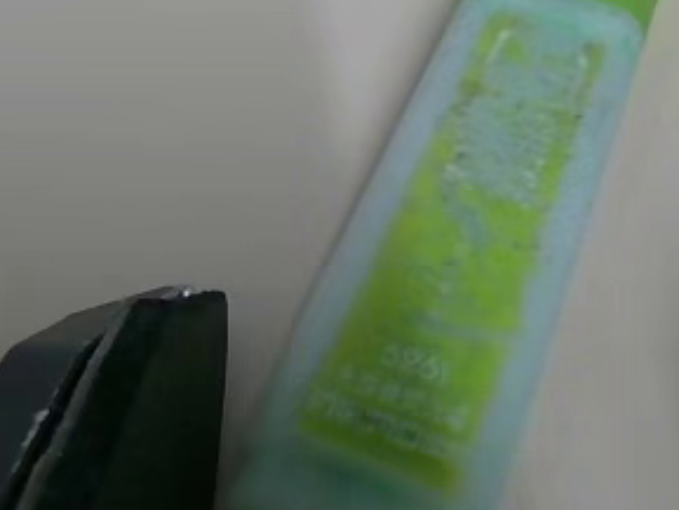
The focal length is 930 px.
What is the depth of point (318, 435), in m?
0.087
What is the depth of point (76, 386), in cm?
6.8
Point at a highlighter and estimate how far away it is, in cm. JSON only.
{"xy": [475, 262], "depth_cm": 9.9}
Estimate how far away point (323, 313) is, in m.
0.095
